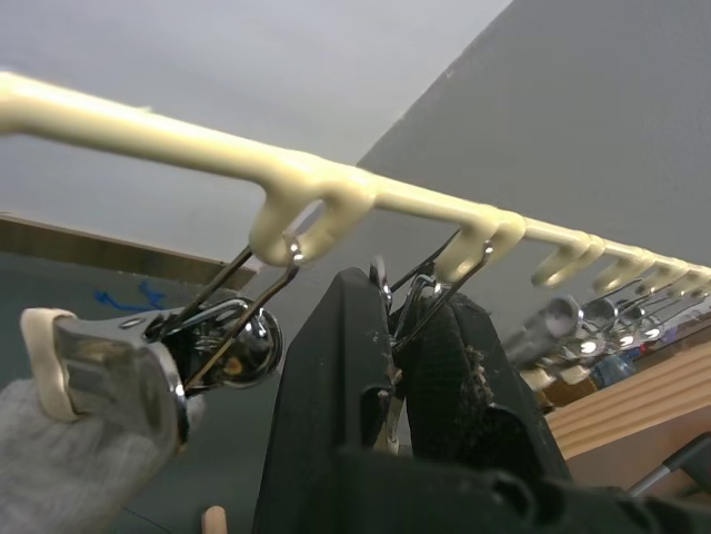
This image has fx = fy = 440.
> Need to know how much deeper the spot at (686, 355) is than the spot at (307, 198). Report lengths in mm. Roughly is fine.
297
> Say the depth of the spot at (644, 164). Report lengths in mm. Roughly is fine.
581
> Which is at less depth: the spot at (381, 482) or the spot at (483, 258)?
spot at (381, 482)
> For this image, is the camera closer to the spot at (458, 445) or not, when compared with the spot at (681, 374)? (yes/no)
Yes
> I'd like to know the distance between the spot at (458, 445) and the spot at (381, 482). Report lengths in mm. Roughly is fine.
19
